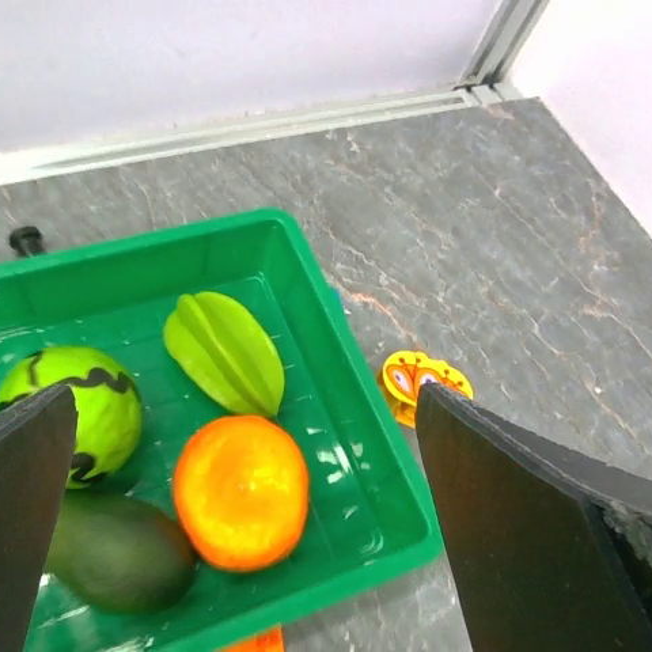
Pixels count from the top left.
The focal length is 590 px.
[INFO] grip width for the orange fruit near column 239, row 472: 7 cm
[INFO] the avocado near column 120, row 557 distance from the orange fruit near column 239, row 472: 7 cm
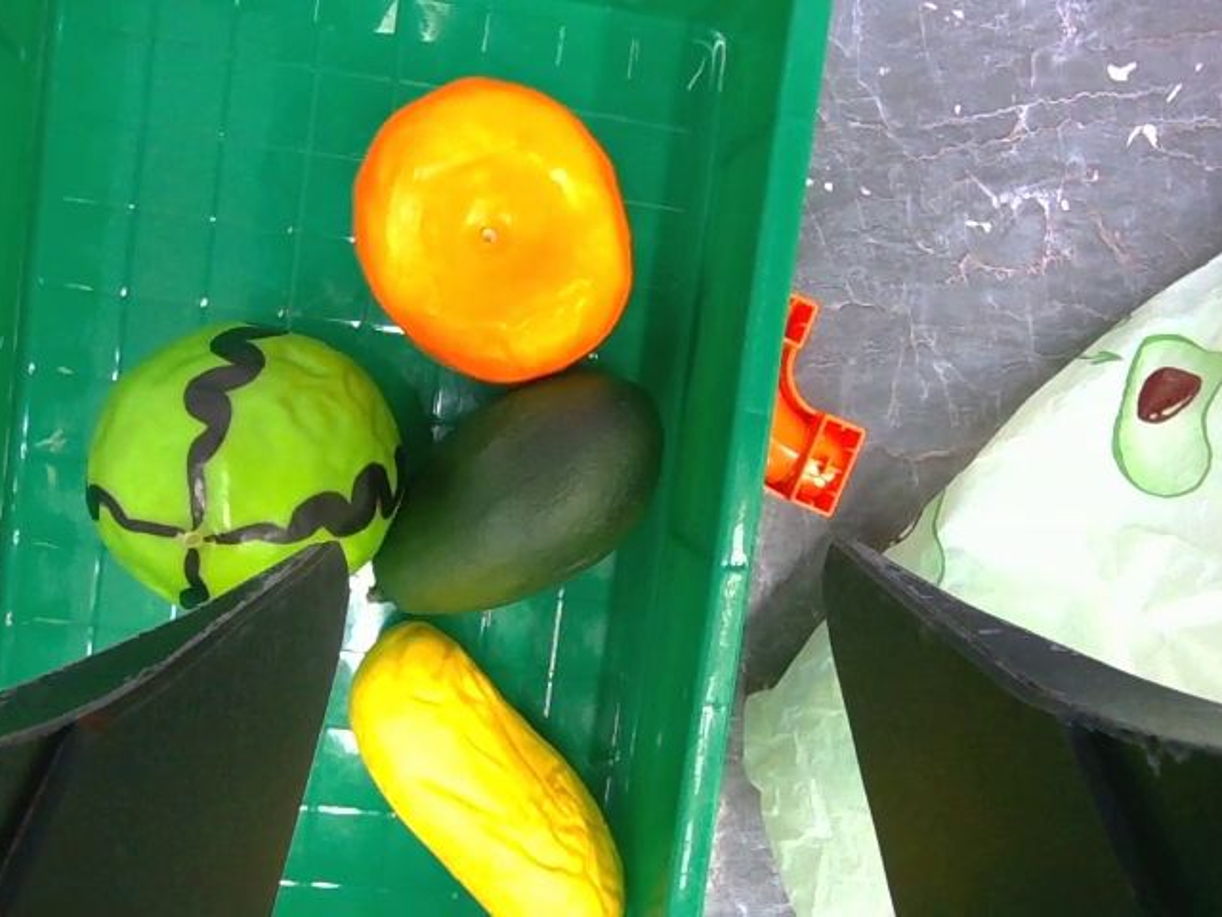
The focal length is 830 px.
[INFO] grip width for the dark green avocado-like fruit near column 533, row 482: 5 cm
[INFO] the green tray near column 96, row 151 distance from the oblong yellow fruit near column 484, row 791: 23 cm
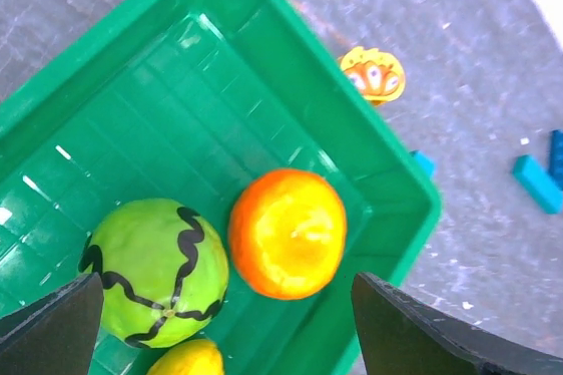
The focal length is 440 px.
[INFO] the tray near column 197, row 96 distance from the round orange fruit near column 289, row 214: 11 cm
